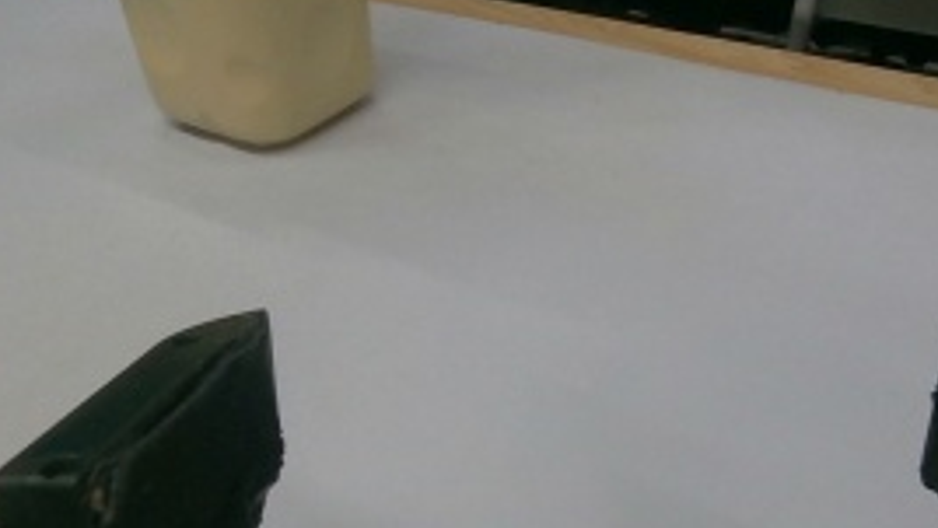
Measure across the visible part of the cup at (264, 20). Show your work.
True span ≈ 9.9 cm
Edges: (127, 20), (369, 20)
Span in pixels = 369 - 127 = 242 px
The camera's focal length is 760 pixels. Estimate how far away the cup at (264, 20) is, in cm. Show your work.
Distance = focal length × true span / span in pixels = 760 × 9.9 / 242 = 31.1 cm
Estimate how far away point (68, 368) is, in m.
0.23
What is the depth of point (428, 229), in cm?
28.7
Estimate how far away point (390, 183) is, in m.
0.31
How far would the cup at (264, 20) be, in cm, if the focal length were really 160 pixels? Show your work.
Distance = focal length × true span / span in pixels = 160 × 9.9 / 242 = 6.5 cm
